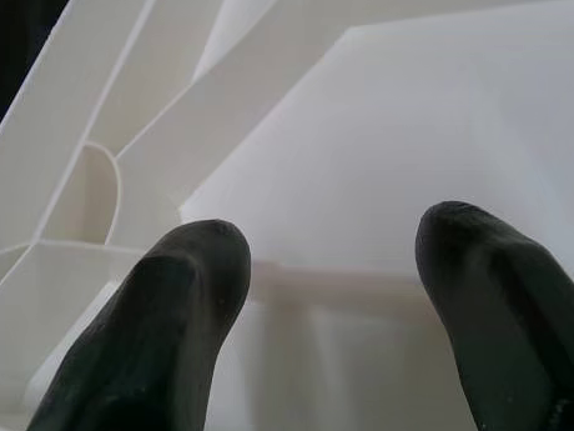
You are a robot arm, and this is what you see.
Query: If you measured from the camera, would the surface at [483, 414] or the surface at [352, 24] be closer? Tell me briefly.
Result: Looks like the surface at [483, 414].
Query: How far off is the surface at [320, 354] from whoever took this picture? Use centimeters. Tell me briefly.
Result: Somewhere near 12.6 centimeters.
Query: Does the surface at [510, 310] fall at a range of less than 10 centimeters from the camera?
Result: yes
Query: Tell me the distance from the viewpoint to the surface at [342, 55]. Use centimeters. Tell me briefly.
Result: Roughly 17.3 centimeters.
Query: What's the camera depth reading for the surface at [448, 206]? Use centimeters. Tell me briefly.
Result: Roughly 9.9 centimeters.
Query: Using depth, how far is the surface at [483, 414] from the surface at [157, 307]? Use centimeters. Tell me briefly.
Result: Best guess: 5.3 centimeters.
